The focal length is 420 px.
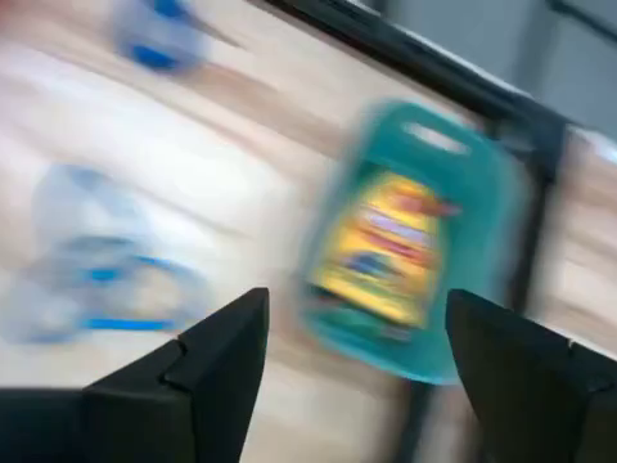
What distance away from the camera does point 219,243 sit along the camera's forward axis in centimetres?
27.3

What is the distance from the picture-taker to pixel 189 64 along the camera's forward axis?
0.975 feet

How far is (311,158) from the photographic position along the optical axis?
30.3 cm

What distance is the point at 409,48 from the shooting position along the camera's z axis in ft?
1.060

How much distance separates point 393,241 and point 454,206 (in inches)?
2.21

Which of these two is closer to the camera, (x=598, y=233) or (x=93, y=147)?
(x=93, y=147)

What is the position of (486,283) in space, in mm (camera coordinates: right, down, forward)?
(107, 31, 248)

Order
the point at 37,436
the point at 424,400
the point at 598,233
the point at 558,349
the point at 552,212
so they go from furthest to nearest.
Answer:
the point at 598,233 → the point at 552,212 → the point at 424,400 → the point at 558,349 → the point at 37,436

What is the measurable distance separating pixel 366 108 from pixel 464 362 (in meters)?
0.261

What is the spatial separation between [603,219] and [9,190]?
1.455 ft

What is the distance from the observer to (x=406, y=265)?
0.284 m

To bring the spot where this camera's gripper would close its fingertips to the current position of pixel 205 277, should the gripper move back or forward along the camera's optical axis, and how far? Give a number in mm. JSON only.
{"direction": "forward", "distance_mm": 157}

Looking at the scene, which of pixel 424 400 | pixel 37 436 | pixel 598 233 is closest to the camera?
pixel 37 436

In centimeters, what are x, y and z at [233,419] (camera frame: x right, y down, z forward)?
(-1.4, 3.5, 7.8)

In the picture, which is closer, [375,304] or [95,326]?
[95,326]

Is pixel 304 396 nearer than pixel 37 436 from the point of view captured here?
No

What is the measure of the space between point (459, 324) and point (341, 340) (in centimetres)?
16.9

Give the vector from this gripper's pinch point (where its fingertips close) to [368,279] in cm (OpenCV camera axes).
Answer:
(2.6, 1.3, 16.7)

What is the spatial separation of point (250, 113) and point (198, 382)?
26.1 cm

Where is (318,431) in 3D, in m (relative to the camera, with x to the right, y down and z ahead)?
(0.006, 0.124, 0.258)

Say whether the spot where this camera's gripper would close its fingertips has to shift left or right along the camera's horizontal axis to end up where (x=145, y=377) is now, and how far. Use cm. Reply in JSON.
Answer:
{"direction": "left", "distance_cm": 3.8}

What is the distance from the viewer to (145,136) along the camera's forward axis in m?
0.278

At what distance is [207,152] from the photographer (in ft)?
0.938

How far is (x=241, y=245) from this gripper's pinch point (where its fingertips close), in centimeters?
17.7

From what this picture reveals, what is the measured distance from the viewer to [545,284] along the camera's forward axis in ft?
1.054

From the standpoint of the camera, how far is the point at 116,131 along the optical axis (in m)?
0.275

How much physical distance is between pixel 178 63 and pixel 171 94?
2.5 cm
